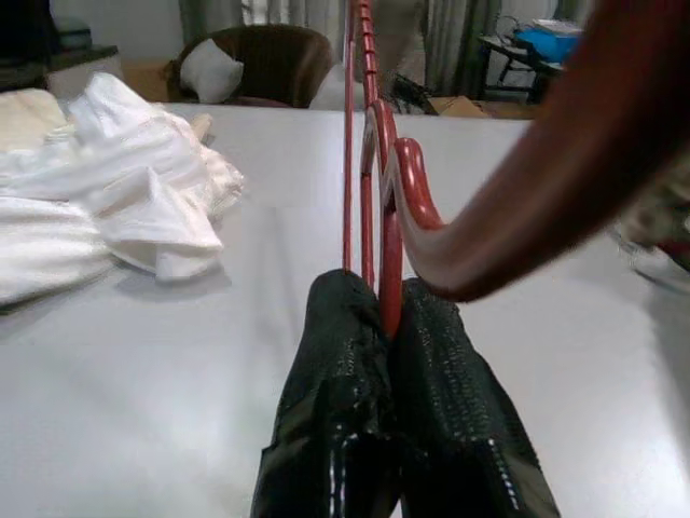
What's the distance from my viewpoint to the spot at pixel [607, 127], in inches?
Depth: 1.6 inches.
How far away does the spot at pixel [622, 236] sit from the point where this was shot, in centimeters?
40.3 centimeters.
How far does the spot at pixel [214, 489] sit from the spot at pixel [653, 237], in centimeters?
Close to 38.6 centimeters.
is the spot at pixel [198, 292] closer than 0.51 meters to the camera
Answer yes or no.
Yes
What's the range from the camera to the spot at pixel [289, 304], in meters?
That's 0.299 meters.
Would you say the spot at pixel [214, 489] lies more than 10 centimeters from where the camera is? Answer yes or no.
Yes
